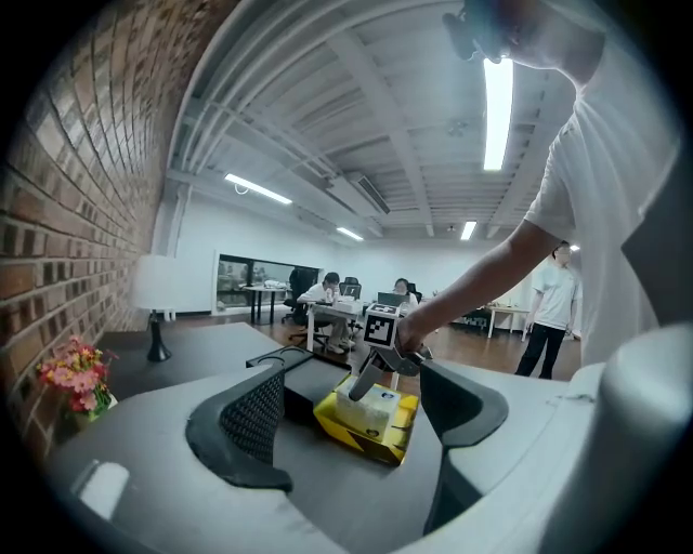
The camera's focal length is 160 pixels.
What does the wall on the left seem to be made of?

The wall on the left seems to be made of bricks.

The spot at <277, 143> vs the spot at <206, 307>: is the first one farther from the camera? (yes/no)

no

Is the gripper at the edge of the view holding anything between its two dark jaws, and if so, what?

No, nothing is gripped between them

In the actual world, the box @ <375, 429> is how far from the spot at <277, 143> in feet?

That's roughly 8.6 ft.

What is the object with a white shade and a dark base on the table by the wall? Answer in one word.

Lamp

